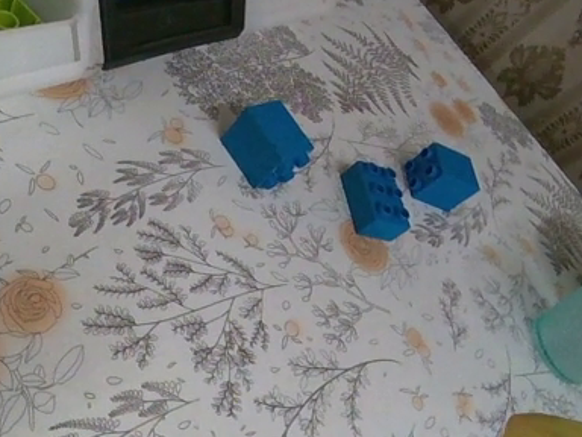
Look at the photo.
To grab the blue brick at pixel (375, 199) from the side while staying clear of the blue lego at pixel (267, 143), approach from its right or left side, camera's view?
right

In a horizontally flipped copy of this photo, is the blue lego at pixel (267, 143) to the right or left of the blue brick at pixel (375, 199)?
right

